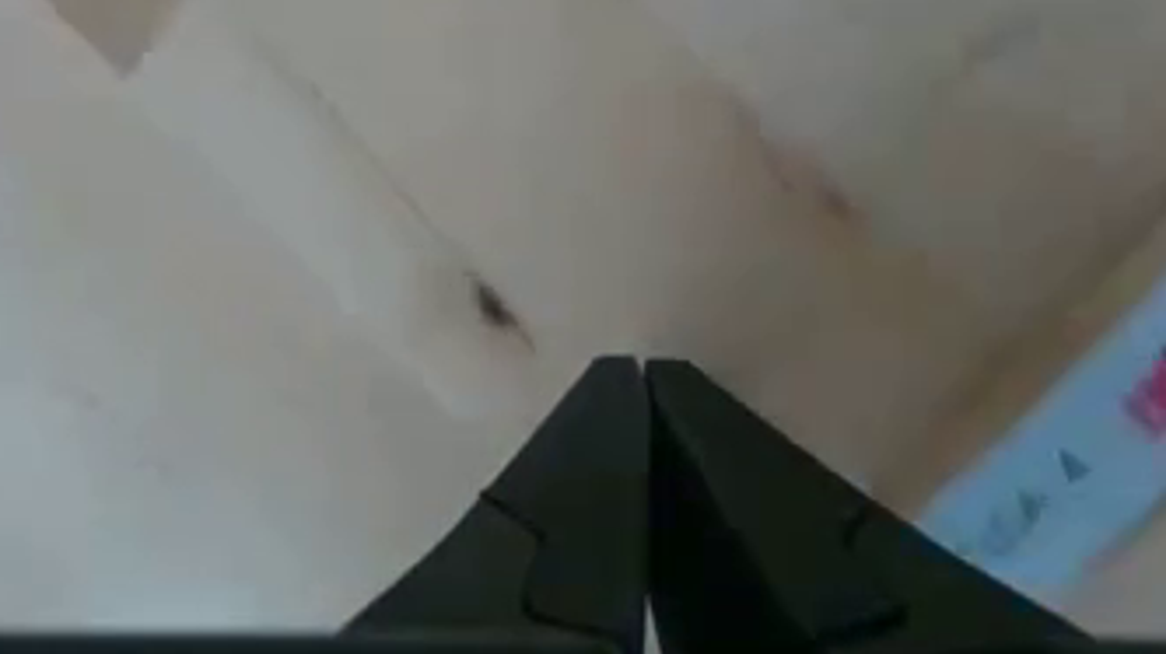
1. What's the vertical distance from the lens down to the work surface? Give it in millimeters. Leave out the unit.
108
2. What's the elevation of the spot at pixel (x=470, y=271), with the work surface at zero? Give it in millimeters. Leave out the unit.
0
